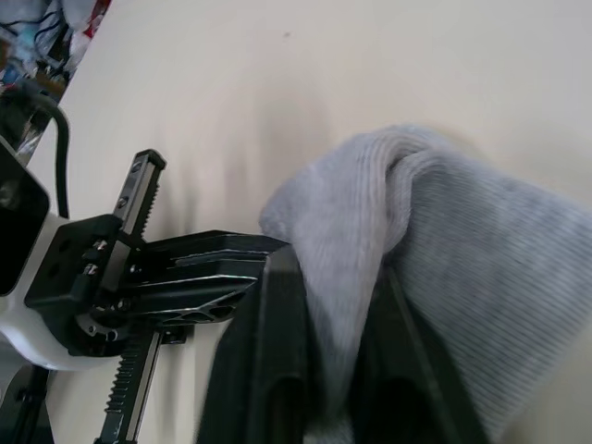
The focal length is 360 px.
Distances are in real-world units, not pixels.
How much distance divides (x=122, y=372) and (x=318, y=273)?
0.11 metres

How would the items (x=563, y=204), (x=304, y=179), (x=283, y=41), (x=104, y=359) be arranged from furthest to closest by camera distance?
(x=283, y=41) > (x=104, y=359) > (x=304, y=179) > (x=563, y=204)

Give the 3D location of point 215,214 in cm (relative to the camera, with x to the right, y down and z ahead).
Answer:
(-4.7, -0.3, 20.6)

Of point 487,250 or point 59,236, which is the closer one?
point 487,250

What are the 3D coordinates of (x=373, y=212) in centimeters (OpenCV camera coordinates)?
(1.4, -0.1, 6.9)

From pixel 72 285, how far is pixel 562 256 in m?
0.13

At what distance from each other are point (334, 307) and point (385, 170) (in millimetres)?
32

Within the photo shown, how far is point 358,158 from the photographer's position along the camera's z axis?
78 mm

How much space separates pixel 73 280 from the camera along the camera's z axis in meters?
0.12

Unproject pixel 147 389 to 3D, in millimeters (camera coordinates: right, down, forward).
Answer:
(-58, 66, 139)

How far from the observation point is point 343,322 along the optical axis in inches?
2.42

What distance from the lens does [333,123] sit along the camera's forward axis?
0.547 ft

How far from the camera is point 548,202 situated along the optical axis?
2.95 inches

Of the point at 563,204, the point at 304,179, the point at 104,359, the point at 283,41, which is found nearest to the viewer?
the point at 563,204

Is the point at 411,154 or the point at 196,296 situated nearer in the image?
the point at 411,154

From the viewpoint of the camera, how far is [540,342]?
0.220 ft

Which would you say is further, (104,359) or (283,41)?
(283,41)

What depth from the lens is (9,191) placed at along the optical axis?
0.361ft

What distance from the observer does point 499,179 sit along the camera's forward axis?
0.08 metres

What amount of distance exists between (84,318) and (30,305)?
0.02 m

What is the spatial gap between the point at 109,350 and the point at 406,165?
136mm

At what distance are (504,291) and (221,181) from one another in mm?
168

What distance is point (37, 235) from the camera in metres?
0.12
